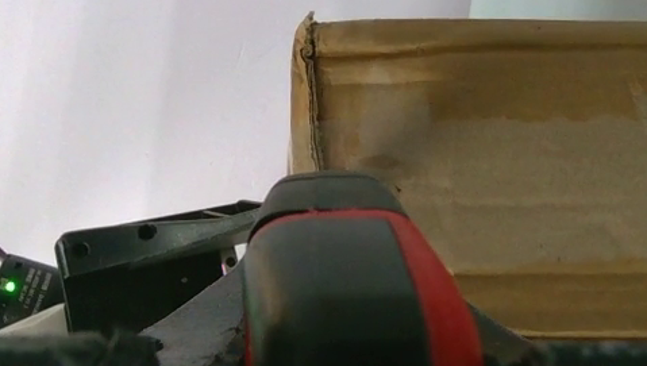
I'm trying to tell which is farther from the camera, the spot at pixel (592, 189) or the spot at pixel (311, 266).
the spot at pixel (592, 189)
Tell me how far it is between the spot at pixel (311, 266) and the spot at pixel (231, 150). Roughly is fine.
Straight line: 32 inches.
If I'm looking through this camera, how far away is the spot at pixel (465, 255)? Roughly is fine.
The camera is 7 inches from the spot at pixel (465, 255).
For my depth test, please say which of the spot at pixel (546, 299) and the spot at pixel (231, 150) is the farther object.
The spot at pixel (231, 150) is more distant.
